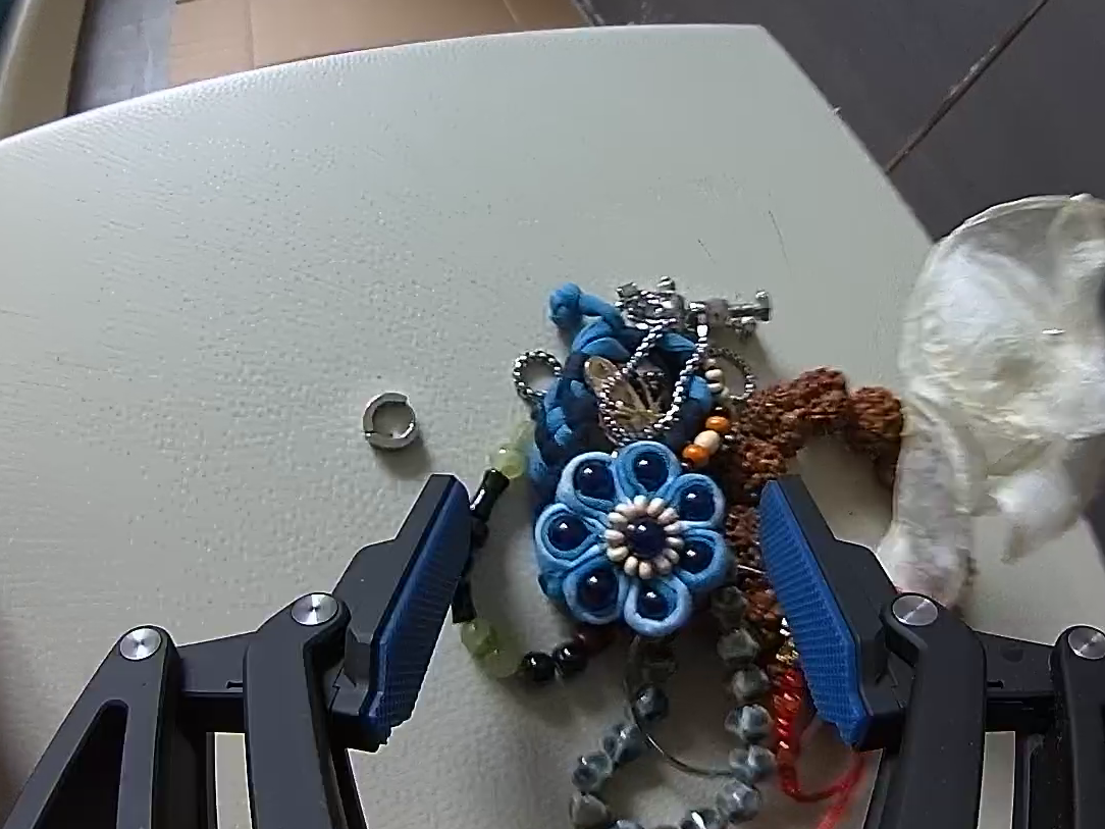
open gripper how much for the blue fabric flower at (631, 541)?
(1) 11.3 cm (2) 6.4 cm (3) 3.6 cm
(3)
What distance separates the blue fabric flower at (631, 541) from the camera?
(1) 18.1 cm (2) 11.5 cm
(2)
